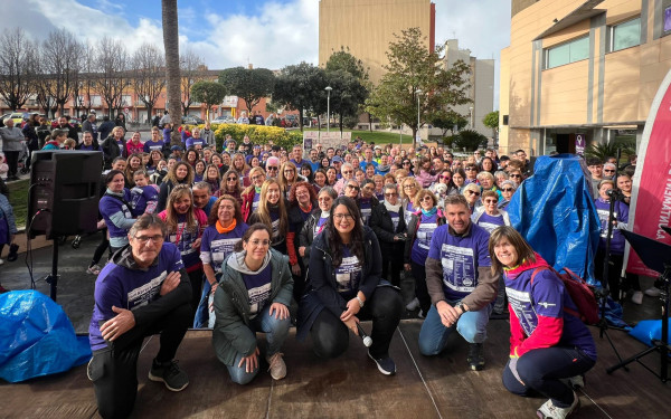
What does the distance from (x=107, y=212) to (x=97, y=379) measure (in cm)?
256

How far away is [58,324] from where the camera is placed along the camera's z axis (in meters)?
3.45

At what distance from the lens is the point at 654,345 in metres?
3.42

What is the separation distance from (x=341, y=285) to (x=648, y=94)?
14844 millimetres

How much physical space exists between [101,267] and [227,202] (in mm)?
3664

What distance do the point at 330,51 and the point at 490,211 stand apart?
68961mm

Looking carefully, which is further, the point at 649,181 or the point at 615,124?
the point at 615,124

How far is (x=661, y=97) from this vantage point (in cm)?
458

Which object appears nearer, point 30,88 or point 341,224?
point 341,224

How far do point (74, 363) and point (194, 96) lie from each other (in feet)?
139

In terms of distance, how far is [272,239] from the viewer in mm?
4824

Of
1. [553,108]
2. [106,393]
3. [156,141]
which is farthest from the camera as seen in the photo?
[553,108]

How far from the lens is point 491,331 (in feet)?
14.0

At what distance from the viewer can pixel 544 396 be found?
309 centimetres

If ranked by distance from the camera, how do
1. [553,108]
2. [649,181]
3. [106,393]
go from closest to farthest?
1. [106,393]
2. [649,181]
3. [553,108]

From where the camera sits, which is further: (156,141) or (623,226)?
(156,141)

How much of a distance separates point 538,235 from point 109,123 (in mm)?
12907

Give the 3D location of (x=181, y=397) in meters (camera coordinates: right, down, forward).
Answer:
(-1.17, 1.43, 3.15)

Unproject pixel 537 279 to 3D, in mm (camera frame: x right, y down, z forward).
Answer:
(1390, 485, 2842)

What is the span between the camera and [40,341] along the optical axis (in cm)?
331

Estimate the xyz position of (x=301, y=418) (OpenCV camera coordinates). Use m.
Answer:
(-0.24, 1.47, 2.90)

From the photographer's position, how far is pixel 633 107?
15.0 meters

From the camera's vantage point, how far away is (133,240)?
2.98 meters
